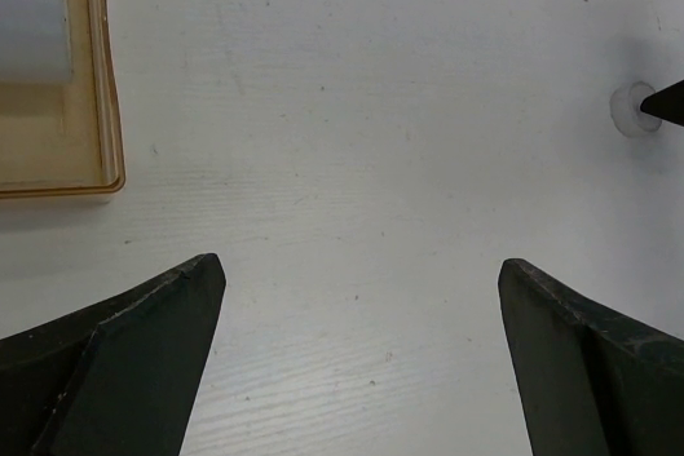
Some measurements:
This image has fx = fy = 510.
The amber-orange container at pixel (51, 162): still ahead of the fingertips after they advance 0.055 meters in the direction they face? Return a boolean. True
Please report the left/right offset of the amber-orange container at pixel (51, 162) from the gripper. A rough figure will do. 16 centimeters to the left.
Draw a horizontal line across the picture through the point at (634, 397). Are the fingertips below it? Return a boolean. False.
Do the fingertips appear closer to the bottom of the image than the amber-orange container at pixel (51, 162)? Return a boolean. True.
